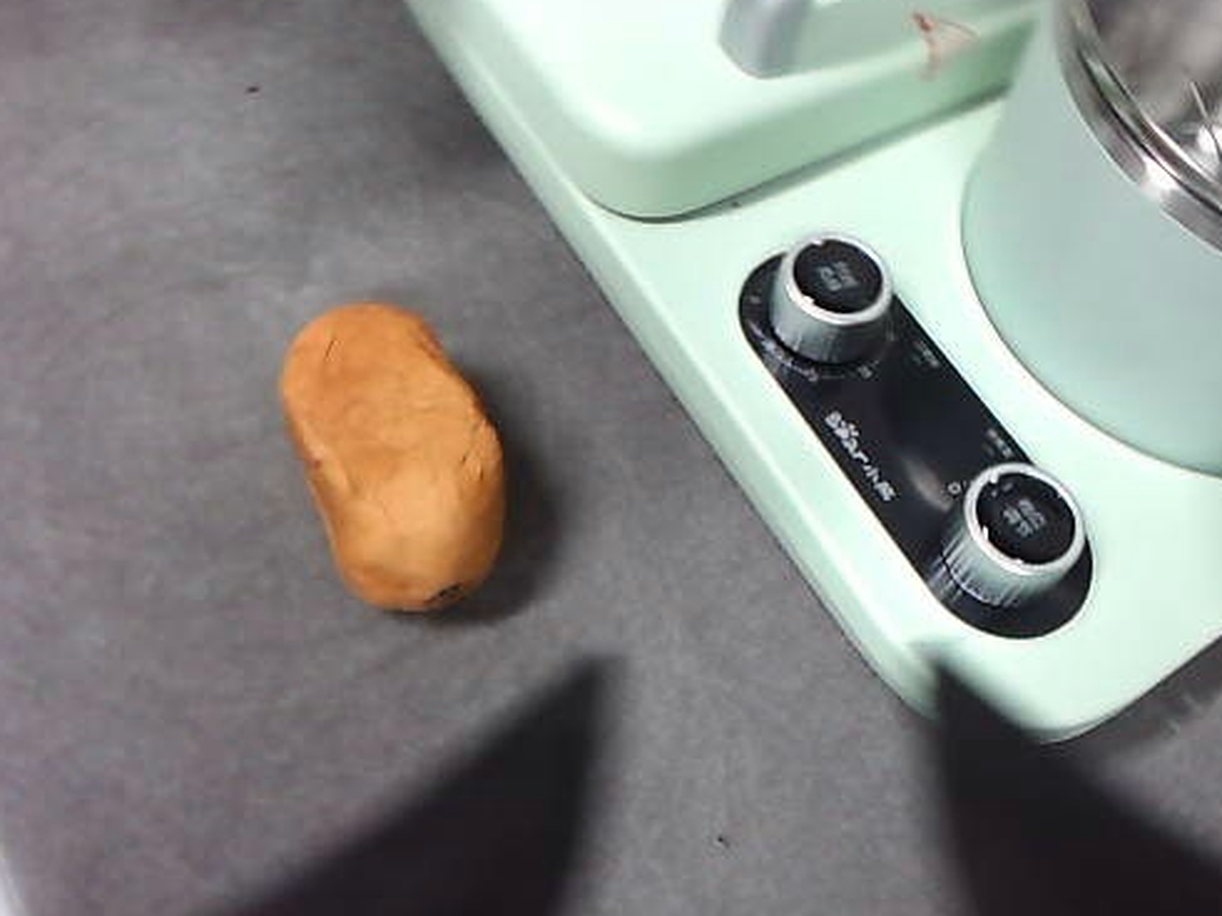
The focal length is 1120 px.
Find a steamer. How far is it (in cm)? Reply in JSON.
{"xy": [1168, 294], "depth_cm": 28.4}
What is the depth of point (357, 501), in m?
0.29
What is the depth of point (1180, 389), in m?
0.30
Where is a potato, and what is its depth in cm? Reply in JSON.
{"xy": [396, 454], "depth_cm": 30.1}
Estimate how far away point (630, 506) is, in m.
0.35
